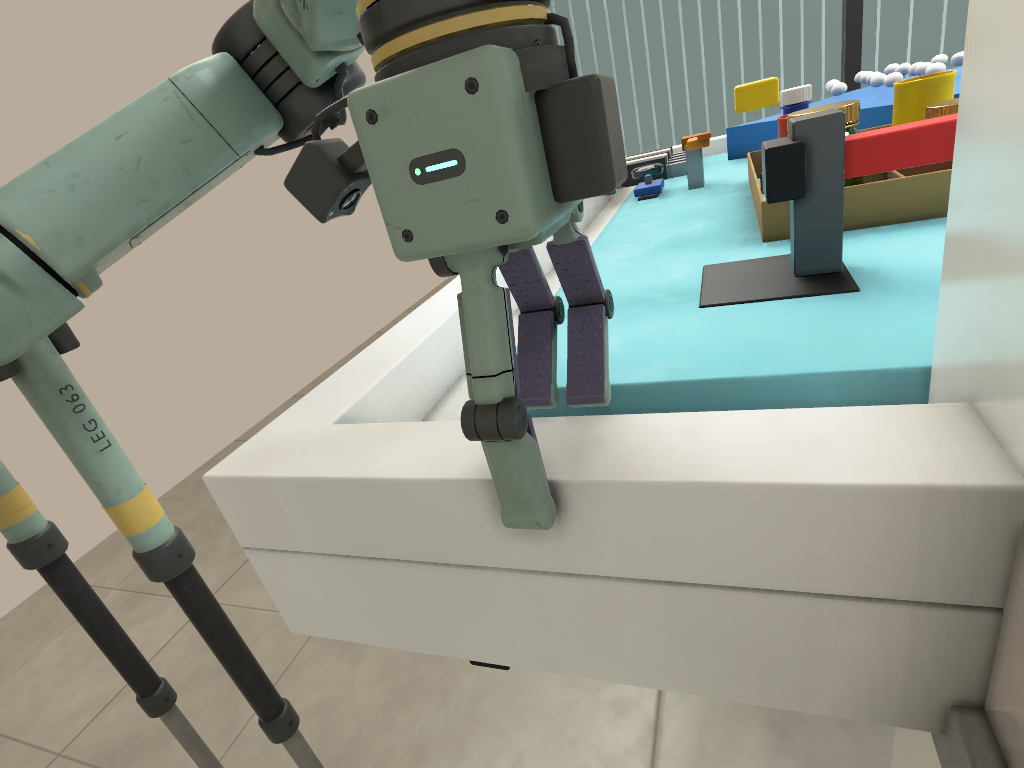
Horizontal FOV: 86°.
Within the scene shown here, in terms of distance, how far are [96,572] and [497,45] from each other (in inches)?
96.24

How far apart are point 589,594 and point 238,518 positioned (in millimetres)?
191

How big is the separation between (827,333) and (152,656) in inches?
72.86

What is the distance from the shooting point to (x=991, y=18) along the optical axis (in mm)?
162

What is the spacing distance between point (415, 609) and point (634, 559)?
0.417 ft

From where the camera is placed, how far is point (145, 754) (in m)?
1.241

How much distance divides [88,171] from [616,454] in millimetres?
407

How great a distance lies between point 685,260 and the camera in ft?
1.657

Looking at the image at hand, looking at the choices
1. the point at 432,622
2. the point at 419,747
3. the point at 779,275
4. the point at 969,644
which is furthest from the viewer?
the point at 419,747

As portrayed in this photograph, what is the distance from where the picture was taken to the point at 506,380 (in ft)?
0.614

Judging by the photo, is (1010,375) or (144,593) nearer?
(1010,375)

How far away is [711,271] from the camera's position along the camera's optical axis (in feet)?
1.489

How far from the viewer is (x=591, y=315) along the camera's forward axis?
0.858 ft

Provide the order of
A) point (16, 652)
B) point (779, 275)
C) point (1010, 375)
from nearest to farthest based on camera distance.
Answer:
1. point (1010, 375)
2. point (779, 275)
3. point (16, 652)

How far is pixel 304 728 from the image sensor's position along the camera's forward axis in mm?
1206

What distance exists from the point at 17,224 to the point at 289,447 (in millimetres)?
255

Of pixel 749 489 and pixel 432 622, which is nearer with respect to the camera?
pixel 749 489

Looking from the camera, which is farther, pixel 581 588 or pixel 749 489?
pixel 581 588

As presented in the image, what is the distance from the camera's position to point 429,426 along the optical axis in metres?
0.278

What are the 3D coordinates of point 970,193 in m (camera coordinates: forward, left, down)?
(0.184, -0.154, -0.064)

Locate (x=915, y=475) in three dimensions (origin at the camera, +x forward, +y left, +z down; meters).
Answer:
(0.171, -0.126, 0.029)

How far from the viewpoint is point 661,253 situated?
545mm

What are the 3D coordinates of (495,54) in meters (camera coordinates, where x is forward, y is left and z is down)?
(0.149, 0.004, -0.089)
